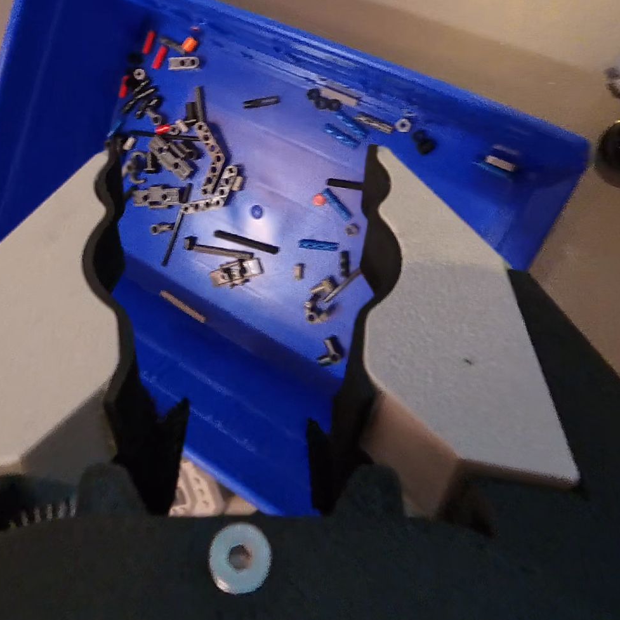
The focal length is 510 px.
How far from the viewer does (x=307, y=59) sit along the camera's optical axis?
23.4cm

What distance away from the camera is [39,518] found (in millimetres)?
68

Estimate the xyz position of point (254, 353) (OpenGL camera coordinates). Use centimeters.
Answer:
(-4.1, -2.5, -36.5)

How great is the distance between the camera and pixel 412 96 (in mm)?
233

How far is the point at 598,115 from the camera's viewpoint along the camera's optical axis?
27.4 centimetres

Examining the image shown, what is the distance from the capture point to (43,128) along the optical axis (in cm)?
29.1

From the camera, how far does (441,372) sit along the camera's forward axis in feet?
0.26

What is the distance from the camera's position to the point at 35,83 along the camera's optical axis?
0.876 feet

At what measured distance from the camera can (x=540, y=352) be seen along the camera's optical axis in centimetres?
8.3

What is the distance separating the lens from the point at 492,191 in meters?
0.30
